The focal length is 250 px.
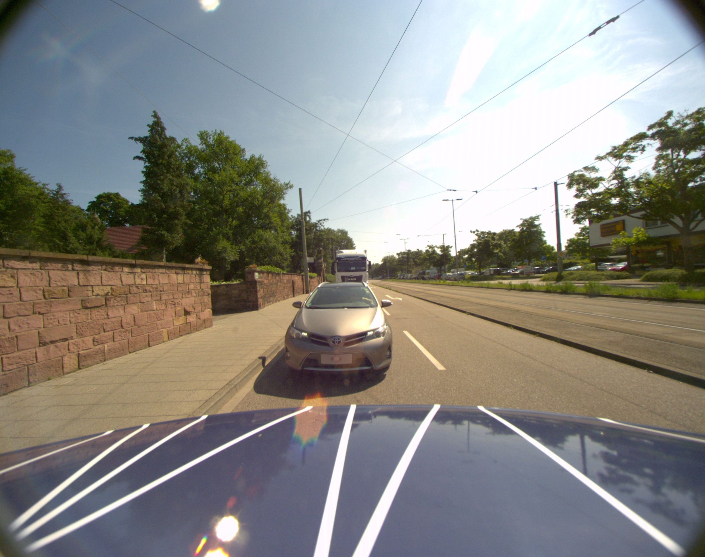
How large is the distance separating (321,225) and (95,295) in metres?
35.0

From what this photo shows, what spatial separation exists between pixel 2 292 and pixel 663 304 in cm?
1683

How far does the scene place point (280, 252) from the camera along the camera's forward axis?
29446mm

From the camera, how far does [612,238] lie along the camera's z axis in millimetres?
27234

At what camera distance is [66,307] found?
4.04 meters

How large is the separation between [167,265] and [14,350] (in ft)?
40.6

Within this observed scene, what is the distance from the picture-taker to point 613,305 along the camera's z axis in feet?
31.7

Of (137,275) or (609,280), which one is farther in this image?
(609,280)

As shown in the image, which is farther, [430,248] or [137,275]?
[430,248]

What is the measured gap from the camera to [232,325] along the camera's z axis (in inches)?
363

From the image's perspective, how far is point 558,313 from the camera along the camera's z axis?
8.78m

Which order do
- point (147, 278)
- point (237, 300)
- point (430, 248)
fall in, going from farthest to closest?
point (430, 248)
point (237, 300)
point (147, 278)

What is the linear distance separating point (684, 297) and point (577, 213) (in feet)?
53.0

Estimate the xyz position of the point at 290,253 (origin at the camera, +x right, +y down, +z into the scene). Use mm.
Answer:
(-8182, -3629, 32013)

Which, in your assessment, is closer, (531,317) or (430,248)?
(531,317)

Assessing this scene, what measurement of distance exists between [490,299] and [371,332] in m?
12.8

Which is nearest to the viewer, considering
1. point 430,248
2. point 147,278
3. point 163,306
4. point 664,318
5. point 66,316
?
point 66,316

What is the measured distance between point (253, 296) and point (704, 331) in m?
14.6

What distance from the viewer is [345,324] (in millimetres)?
3995

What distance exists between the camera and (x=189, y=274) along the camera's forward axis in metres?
7.15

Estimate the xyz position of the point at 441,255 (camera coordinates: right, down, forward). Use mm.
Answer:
(21767, -6490, 61908)

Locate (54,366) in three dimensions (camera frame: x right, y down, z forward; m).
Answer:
(-4.62, 1.32, 3.83)

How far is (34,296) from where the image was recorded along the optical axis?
11.9 ft
